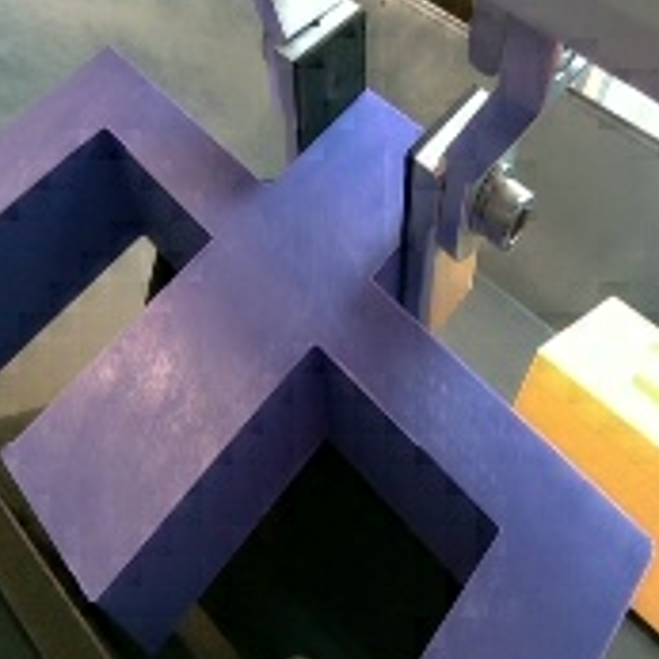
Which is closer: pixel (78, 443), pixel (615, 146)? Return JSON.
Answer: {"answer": "pixel (78, 443)"}
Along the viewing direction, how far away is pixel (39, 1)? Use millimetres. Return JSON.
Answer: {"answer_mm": 323}
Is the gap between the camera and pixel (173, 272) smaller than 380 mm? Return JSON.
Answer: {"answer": true}
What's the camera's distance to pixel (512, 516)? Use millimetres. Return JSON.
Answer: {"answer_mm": 96}
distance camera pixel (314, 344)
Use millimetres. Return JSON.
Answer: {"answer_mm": 113}
